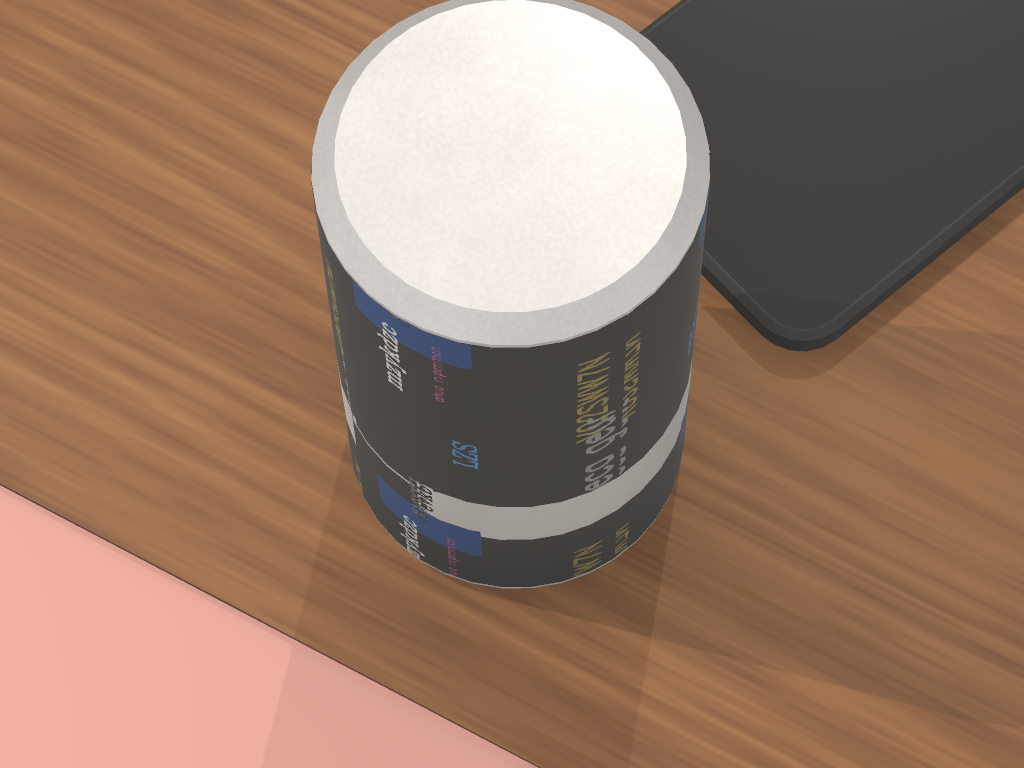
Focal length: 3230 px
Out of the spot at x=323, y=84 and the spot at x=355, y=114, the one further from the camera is the spot at x=323, y=84.
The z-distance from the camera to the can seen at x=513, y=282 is 20.5 inches.
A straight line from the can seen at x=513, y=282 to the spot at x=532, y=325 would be 0.3 inches long.
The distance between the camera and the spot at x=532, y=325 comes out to 20.4 inches.
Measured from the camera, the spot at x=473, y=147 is 20.9 inches away.
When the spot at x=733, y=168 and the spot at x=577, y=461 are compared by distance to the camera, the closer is the spot at x=577, y=461.
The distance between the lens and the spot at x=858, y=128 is 26.0 inches.
